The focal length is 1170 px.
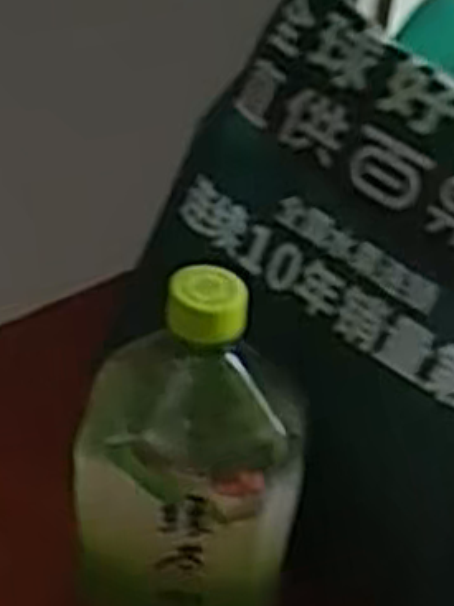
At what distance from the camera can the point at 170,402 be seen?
1.833ft

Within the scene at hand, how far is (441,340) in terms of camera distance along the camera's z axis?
517 mm

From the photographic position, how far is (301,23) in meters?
0.566

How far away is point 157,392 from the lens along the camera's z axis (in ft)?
1.817

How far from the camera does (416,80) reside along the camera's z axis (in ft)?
1.708

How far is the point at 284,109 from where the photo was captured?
1.855 ft

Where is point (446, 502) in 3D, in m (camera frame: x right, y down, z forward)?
(0.104, 0.094, 0.544)

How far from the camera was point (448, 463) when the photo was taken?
0.541 meters

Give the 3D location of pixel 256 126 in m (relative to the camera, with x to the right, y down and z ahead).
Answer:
(0.014, -0.084, 0.582)

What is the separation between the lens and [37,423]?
0.689 m

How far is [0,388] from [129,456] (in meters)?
0.225

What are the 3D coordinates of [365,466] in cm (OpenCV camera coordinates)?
(6.7, 7.8, 55.8)

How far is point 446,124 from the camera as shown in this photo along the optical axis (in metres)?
0.515

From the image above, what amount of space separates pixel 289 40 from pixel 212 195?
81 millimetres
